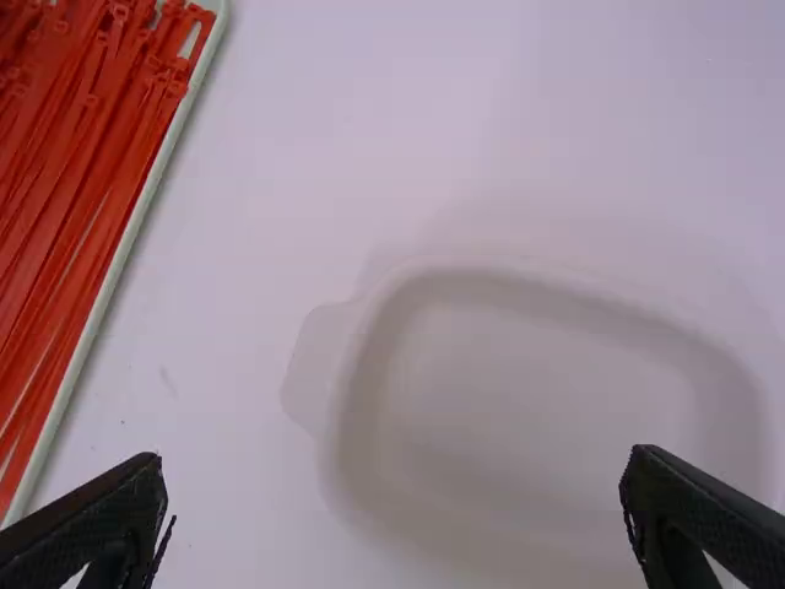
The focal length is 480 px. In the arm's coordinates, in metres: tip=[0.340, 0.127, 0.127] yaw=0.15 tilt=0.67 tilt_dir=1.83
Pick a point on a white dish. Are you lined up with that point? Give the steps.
White dish: pixel (528, 406)
Where the gripper would land if lowered straight down: (425, 432)
Error right in the image ~ 0.054 m
Error up in the image ~ 0.013 m
Image right, in the arm's axes = (cos(yaw), sin(yaw)) = (cos(0.15), sin(0.15)) = (0.989, 0.149)
Image up, in the arm's axes = (-sin(yaw), cos(yaw)) = (-0.149, 0.989)
Move = error right * image right + error up * image up = 0.054 * (0.989, 0.149) + 0.013 * (-0.149, 0.989) = (0.051, 0.021) m
Target = tip + move = (0.340, 0.127) + (0.051, 0.021) = (0.391, 0.148) m
Length of the move = sqrt(0.051**2 + 0.021**2) = 0.055 m
Lined up (within 0.02 m)? 0.055 >= 0.02, so no
